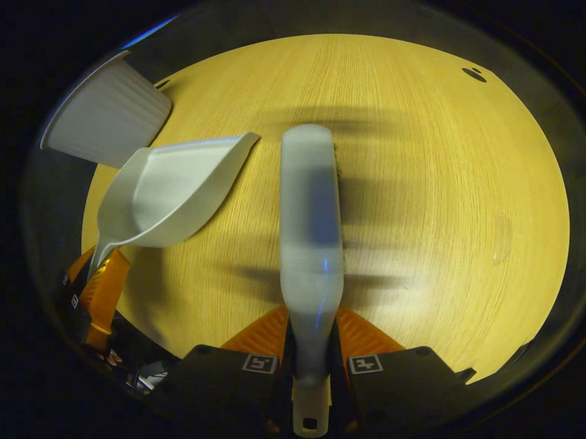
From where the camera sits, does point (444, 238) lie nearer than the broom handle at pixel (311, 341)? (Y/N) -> N.
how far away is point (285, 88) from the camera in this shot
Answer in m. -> Looks like 0.194 metres.
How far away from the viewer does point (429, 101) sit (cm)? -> Close to 14.1 centimetres.
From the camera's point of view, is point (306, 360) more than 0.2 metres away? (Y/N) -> N.
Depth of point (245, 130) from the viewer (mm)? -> It's roughly 190 millimetres from the lens.
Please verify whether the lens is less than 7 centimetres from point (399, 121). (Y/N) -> N.
